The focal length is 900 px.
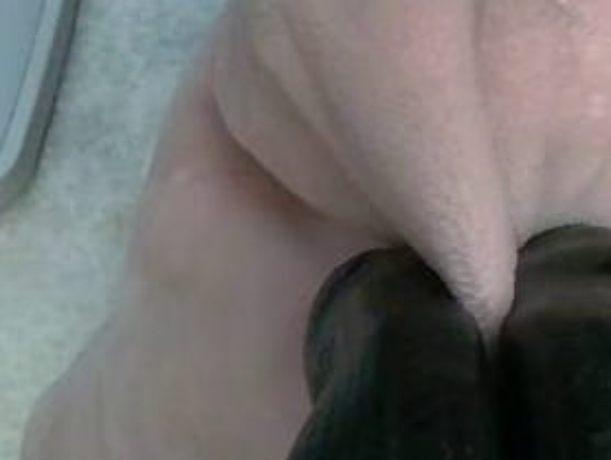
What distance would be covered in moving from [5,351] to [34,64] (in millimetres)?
111

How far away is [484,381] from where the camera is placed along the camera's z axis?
6.8 cm

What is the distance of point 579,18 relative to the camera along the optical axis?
3.38 inches

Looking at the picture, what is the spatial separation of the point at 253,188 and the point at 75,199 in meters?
0.278

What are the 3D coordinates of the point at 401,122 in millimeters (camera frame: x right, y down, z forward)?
(9, -10, 81)

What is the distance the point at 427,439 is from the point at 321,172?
3.8 cm

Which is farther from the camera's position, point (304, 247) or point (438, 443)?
point (304, 247)

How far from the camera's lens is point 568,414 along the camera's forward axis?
0.204 feet

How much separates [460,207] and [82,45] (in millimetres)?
337

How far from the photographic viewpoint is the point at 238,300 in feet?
0.382

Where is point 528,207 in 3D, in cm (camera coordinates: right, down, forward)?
(2.2, -0.2, 8.8)

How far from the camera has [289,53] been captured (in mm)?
90

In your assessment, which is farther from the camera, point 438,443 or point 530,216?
point 530,216

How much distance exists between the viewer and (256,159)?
10.9 centimetres

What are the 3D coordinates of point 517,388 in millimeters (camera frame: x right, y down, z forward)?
(16, 12, 68)

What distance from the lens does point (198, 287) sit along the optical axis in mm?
123

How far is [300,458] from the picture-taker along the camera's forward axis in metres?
0.065

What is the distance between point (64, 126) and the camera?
37.9cm
